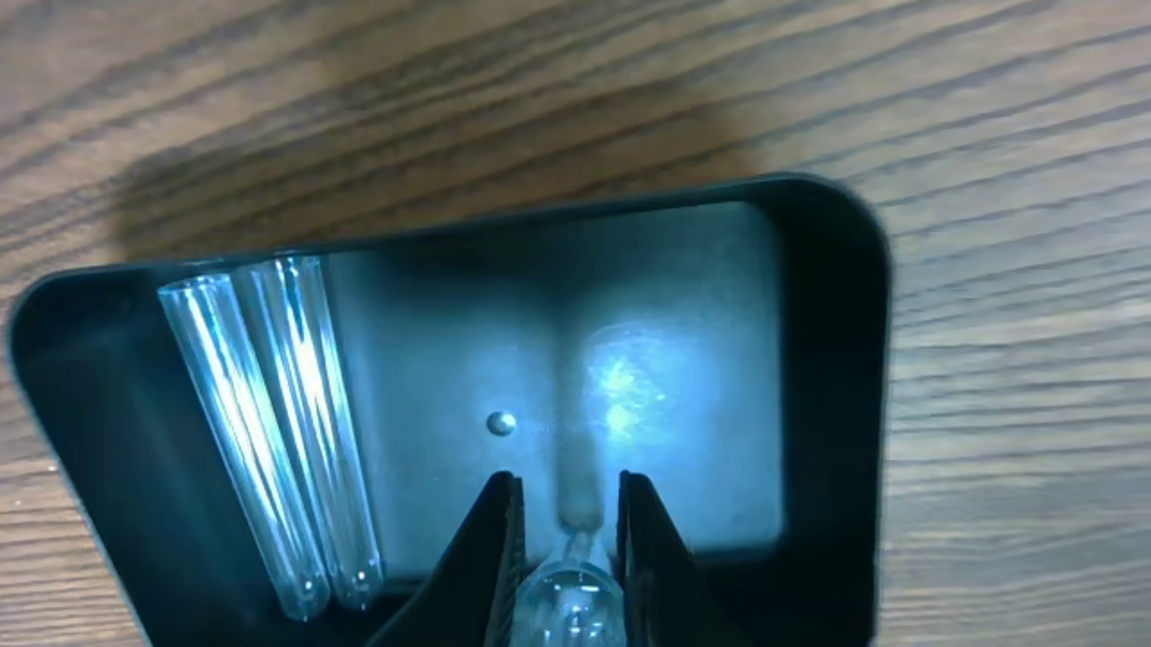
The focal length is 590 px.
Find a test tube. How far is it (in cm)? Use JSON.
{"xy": [202, 306], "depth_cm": 15.5}
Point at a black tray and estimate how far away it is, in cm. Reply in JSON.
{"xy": [696, 297], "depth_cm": 15.9}
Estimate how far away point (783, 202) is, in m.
0.146
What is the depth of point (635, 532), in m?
0.081
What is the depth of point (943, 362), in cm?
16.5
